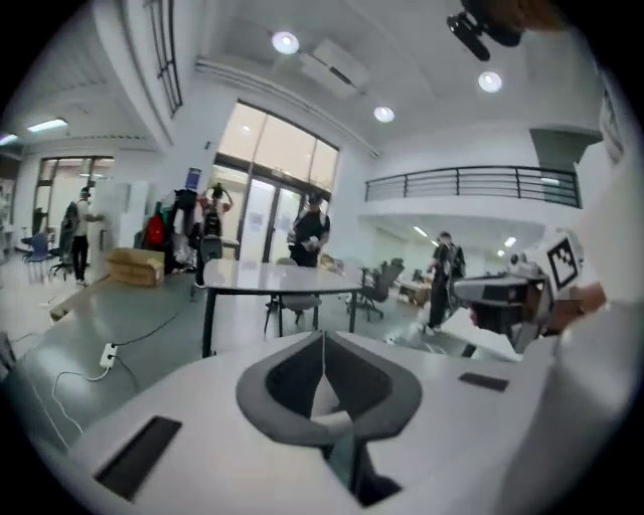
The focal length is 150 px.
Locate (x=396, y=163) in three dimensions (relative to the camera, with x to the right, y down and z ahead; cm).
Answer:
(264.4, -329.0, 445.5)

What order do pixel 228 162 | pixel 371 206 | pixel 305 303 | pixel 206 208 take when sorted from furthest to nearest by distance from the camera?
pixel 371 206 > pixel 228 162 > pixel 206 208 > pixel 305 303

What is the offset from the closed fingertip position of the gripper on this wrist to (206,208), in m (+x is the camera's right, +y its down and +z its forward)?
(-1.726, -0.799, 1.811)

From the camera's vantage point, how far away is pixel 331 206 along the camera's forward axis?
490.1 centimetres

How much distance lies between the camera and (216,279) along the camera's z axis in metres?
0.740

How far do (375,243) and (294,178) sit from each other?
421.3 cm

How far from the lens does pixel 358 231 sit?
565.3 centimetres

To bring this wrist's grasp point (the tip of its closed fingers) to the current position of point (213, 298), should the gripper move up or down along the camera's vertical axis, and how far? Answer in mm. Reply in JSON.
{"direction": "down", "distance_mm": 148}

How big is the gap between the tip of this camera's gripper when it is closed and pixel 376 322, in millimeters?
2611

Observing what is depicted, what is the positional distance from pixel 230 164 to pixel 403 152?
5.421m

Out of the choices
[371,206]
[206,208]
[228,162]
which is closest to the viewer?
[206,208]

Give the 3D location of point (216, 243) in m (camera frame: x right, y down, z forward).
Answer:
(-1.581, -0.214, 2.048)

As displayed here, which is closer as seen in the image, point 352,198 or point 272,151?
point 272,151

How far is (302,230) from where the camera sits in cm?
192.6

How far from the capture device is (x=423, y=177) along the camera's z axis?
3.721m

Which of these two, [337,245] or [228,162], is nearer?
[228,162]

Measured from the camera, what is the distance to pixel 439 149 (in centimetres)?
329.9

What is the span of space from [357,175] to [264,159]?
334.3 cm

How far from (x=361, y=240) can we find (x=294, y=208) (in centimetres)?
289.4

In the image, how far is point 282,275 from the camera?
1146mm

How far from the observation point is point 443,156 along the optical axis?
3221 millimetres

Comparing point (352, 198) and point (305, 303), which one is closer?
point (305, 303)

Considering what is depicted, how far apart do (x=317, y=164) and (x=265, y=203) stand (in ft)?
7.339

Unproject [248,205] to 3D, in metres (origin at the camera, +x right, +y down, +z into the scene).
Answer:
(-1.909, -1.377, 3.657)

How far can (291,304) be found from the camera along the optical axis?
1.344 metres

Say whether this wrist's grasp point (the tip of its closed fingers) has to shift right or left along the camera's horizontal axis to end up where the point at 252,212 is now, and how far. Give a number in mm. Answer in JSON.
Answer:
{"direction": "left", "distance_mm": 1832}

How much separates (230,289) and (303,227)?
1367 mm
